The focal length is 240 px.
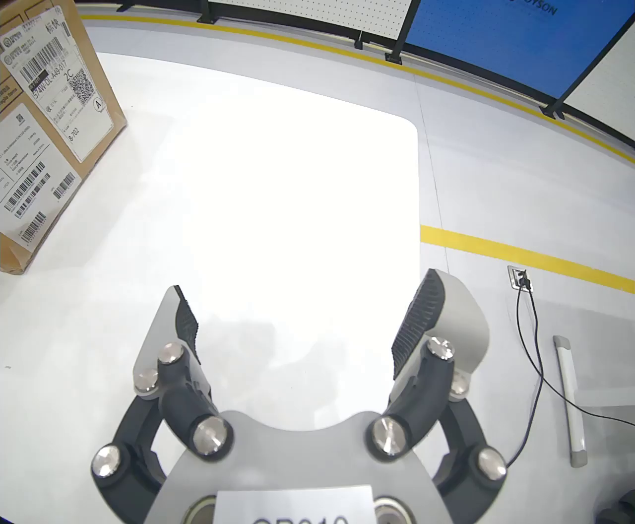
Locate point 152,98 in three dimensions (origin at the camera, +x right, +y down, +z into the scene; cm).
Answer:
(-23.4, -24.1, 34.9)

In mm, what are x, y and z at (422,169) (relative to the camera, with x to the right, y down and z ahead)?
(619, -473, 1267)

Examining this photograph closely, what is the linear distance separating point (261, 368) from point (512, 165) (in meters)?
1.86

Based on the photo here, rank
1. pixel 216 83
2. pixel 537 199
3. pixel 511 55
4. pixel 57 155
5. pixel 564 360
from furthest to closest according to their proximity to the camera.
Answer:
pixel 511 55
pixel 537 199
pixel 564 360
pixel 216 83
pixel 57 155

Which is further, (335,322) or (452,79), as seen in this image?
(452,79)

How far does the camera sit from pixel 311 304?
0.772ft

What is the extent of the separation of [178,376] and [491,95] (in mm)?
2579

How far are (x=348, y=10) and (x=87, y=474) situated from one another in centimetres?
250.0

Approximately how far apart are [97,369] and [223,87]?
1.351 ft

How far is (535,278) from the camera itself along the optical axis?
1040mm

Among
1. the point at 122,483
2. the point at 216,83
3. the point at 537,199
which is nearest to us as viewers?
the point at 122,483

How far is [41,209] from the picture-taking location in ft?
0.75

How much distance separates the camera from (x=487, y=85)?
1.77 metres

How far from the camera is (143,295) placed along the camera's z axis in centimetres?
22.3

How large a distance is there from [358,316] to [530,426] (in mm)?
1035

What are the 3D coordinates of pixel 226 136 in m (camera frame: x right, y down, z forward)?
(-0.111, -0.165, 0.326)

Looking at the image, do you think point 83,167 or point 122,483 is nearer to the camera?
point 122,483

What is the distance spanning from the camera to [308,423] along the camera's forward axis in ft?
0.62

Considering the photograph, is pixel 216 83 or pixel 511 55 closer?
pixel 216 83

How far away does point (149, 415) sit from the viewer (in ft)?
0.24

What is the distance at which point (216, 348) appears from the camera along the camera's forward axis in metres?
0.21

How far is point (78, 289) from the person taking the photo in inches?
8.60

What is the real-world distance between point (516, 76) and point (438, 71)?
2.164 feet
